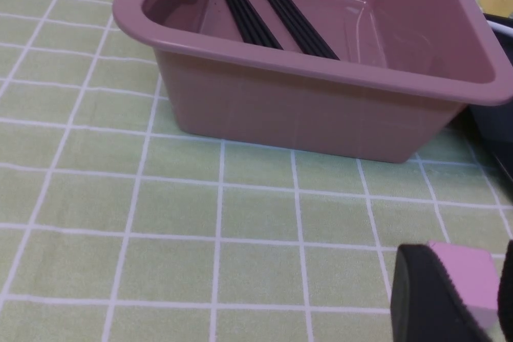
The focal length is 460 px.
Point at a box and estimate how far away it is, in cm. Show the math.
Position in the image: (317, 112)
Edge pixels: (159, 68), (512, 68)
Span in pixels = 512 − 159 = 353 px
Real span ≈ 21.4 cm
Depth = focal length × real span ÷ span in pixels = 460 × 21.4 ÷ 353 = 27.9 cm
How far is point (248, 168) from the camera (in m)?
0.32
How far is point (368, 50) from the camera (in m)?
0.45
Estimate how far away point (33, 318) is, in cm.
22.1
